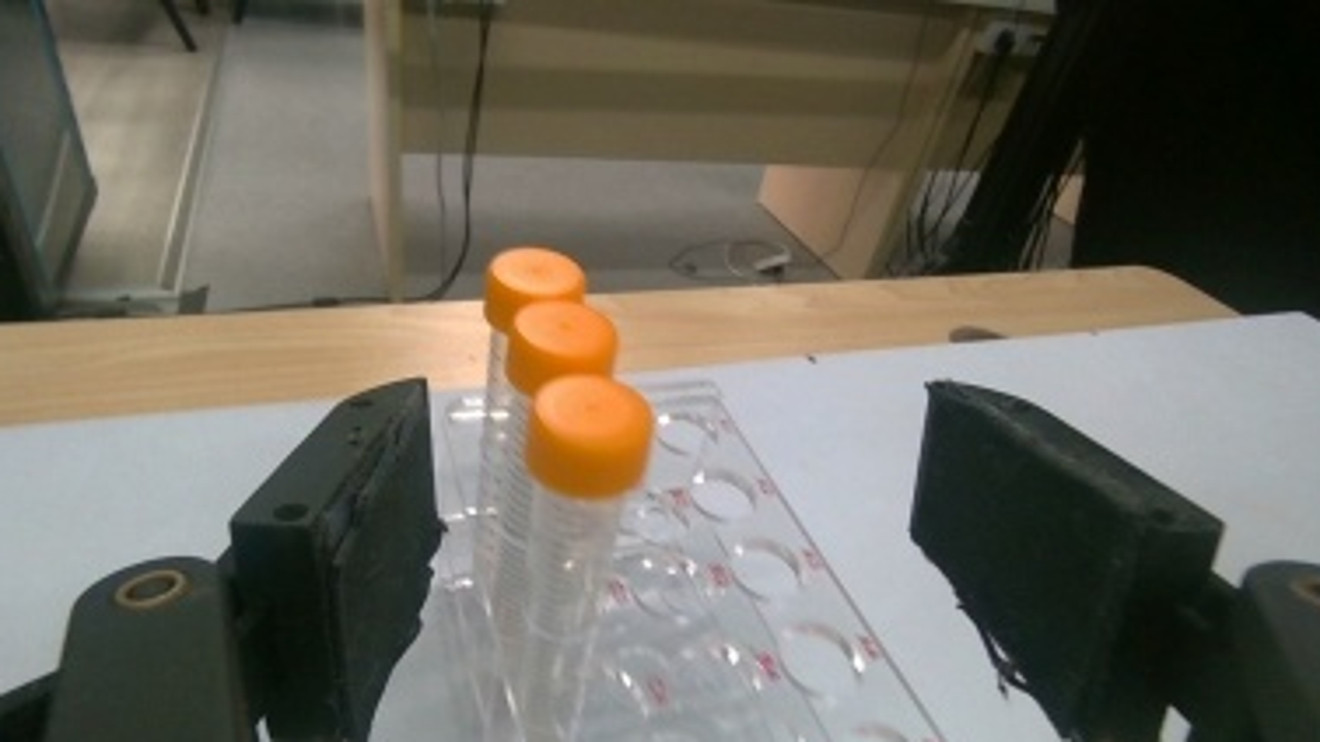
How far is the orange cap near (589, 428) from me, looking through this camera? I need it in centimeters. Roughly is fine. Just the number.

12

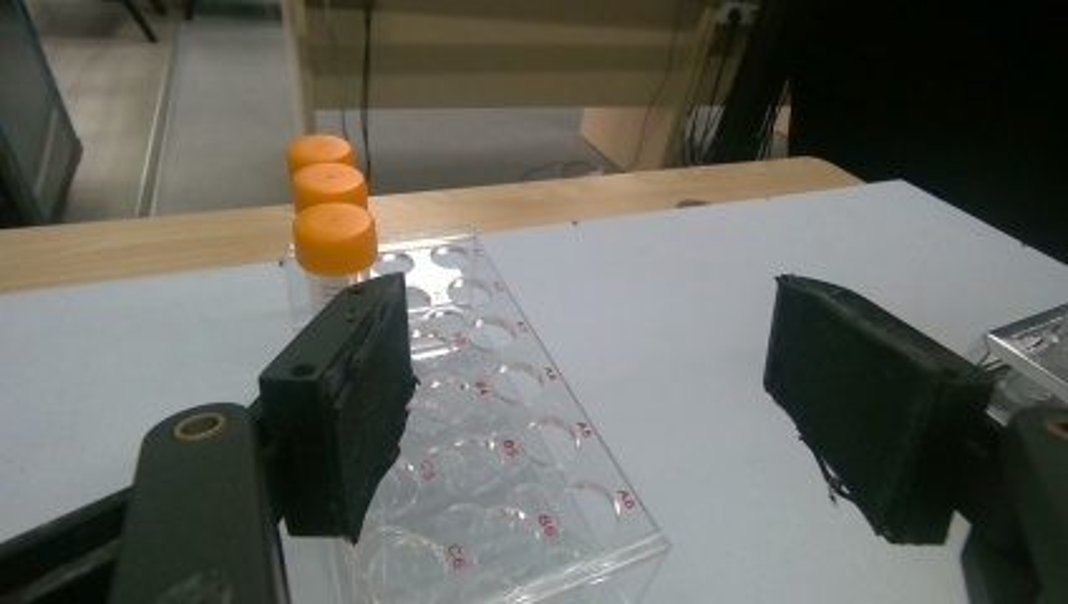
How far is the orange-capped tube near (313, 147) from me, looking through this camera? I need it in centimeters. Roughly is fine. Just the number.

18

